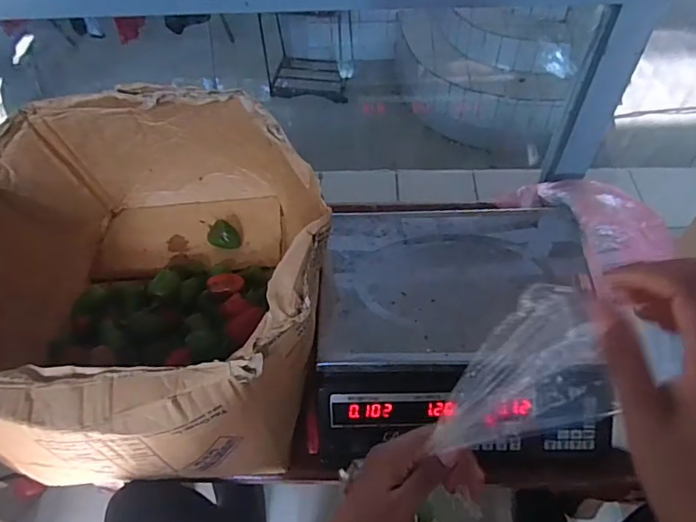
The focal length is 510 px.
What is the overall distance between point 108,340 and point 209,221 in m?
0.254

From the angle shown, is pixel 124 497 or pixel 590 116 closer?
pixel 124 497

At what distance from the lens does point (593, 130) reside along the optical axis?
2.405 ft

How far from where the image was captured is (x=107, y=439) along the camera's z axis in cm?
45.8

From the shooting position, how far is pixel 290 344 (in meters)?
0.520

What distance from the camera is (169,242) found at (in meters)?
0.811

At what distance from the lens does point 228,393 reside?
476 mm

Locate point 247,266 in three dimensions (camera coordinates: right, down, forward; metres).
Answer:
(-0.154, 0.009, 0.778)

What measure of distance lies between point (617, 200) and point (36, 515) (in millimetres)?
1185

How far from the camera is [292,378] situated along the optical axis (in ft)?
1.841

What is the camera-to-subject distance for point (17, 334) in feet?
2.117

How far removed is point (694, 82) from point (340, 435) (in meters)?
1.856

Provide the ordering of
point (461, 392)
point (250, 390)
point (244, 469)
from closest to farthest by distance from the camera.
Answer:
point (461, 392), point (250, 390), point (244, 469)

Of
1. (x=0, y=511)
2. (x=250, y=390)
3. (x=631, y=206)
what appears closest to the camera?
(x=250, y=390)

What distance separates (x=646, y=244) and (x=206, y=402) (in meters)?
0.643

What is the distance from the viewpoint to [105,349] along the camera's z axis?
0.648 metres

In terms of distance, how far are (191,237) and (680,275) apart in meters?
0.712

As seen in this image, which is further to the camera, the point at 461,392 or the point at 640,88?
the point at 640,88

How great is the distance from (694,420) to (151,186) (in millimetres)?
825

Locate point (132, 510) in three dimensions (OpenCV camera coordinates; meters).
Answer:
(-0.255, 0.294, 0.601)

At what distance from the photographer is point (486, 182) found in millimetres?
1330

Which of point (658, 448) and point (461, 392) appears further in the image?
point (461, 392)

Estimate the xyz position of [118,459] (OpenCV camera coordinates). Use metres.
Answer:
(-0.227, 0.196, 0.503)
